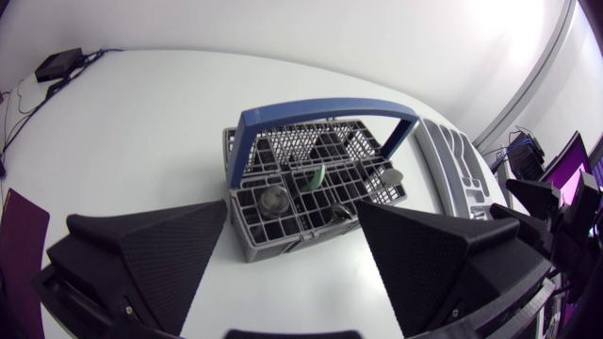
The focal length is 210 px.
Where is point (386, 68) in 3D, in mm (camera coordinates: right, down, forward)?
(341, -309, 677)

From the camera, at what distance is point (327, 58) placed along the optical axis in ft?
2.12

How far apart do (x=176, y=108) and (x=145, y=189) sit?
0.648 ft

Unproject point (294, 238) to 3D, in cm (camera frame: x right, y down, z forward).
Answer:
(0.2, 8.1, 19.2)

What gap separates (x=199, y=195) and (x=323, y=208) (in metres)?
0.20

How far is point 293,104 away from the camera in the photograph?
0.16 meters

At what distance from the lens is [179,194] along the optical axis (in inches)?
11.92

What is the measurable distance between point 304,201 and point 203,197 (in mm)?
177

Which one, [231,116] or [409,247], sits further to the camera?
[231,116]

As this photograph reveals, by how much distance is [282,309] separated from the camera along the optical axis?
9.39 inches

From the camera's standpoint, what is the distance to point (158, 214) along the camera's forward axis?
0.06m

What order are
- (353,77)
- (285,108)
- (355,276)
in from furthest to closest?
(353,77)
(355,276)
(285,108)

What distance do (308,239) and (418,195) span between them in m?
0.37

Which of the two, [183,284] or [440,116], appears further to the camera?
[440,116]

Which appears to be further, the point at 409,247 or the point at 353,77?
the point at 353,77

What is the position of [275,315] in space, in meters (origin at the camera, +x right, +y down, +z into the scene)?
(-0.023, 0.223, 0.231)

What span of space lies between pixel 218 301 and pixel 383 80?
0.82 metres

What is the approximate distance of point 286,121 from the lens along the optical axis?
15.4cm

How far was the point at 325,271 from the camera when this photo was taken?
28.7 cm

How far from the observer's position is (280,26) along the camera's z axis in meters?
0.55

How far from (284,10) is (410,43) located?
440 mm

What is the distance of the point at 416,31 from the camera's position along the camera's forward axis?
1.795 ft

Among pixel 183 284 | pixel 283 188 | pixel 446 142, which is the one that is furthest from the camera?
pixel 446 142
